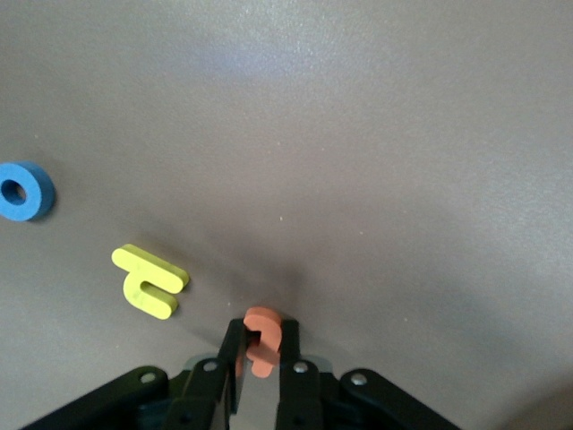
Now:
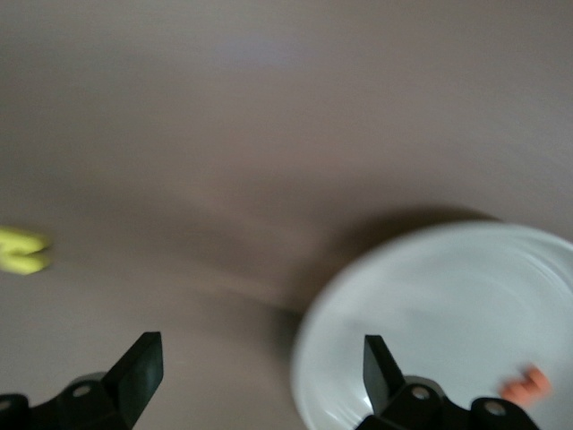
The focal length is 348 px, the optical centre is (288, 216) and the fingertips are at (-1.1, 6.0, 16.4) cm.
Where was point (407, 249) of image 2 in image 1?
out of view
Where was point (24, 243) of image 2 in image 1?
[162, 277]
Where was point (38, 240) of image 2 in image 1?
[179, 279]
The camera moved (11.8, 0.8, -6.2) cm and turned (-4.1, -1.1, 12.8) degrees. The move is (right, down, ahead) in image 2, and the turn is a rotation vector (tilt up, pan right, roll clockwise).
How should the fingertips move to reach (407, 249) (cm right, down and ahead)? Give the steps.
Same point in image 1: out of view, so can't triangulate
Depth by eye ≈ 19.1 cm
Right of the camera = (x − centre x) × depth ÷ focal length = (407 − 288) × 19.1 ÷ 348 = 6.5 cm
Down from the camera = (y − centre y) × depth ÷ focal length = (249 − 216) × 19.1 ÷ 348 = 1.8 cm
Offset = (right, down, depth) − fingertips = (6.5, 1.8, 19.1) − (-1.1, 6.0, 16.4) = (7.6, -4.2, 2.7) cm
Between the fingers? no
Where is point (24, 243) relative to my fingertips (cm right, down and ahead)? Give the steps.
Same point in image 1: (162, 277)
Lens distortion: small
With the camera's turn undone = (162, 277) rotated by (4.1, 1.1, -12.8) degrees = (185, 277)
Parallax in x = 185 − 24 = 161 px
Pixels from centre = 185 − 288 = -103 px
Depth = (focal length × move right − pixels from centre × move ahead) ÷ parallax = (348 × 11.8 − (-103) × (-6.2)) ÷ 161 = (4106.4 − 638.6) ÷ 161 = 3467.8 ÷ 161 = 21.5 cm
Right of the camera ≈ -16.5 cm
Down from the camera ≈ 1.7 cm
Offset = (right, down, depth) − fingertips = (-16.5, 1.7, 21.5) − (-1.1, 6.0, 16.4) = (-15.4, -4.3, 5.1) cm
Between the fingers? no
